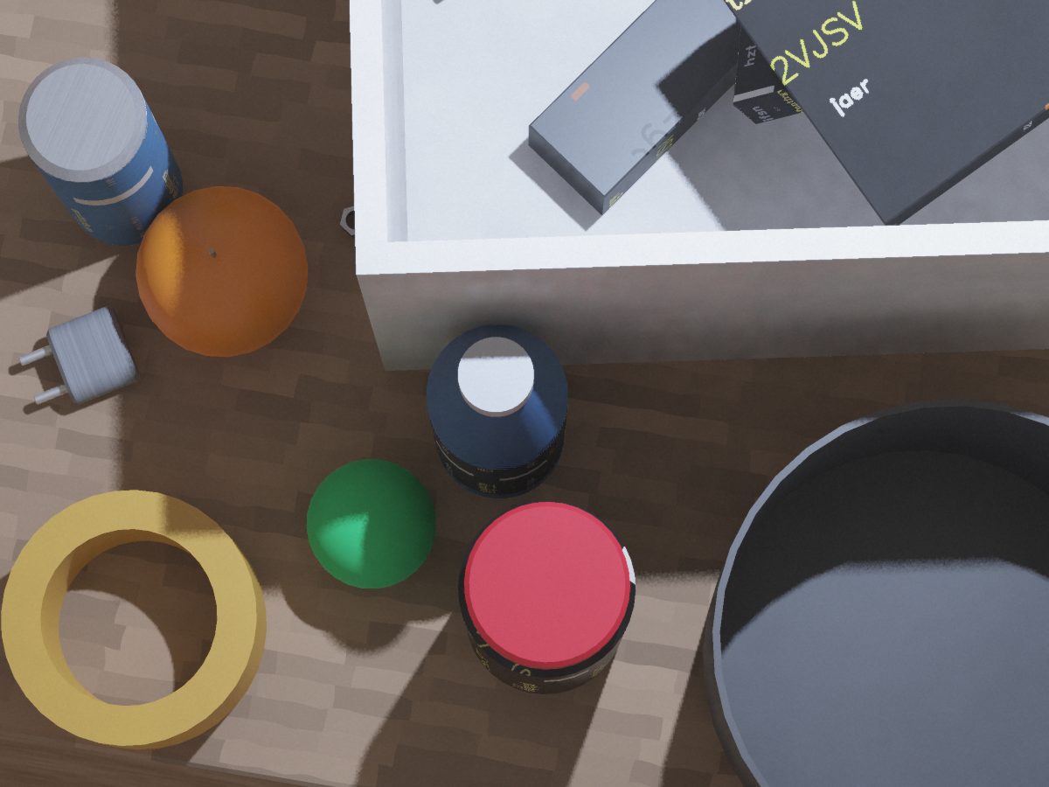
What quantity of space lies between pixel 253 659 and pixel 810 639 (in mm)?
246

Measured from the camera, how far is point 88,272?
4.279 ft

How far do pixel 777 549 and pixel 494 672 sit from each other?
14.1 cm

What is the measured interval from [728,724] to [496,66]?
339 millimetres

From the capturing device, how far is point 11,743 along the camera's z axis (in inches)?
80.35

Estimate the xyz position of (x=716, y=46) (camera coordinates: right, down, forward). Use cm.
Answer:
(8.6, -15.5, 127.9)

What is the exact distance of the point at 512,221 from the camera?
51.36 inches

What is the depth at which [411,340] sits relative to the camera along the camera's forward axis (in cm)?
122.2

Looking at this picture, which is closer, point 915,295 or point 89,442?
point 915,295

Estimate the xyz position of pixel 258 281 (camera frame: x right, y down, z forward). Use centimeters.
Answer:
(-11.5, -4.9, 123.8)

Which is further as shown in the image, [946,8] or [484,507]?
[484,507]

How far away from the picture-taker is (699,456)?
1.29 meters

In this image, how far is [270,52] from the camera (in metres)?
1.32

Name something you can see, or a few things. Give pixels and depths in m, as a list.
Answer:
- can (99,148): 1.176 m

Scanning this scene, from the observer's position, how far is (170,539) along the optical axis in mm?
1237

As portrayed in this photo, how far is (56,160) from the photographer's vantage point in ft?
3.85

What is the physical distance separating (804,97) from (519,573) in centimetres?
22.5
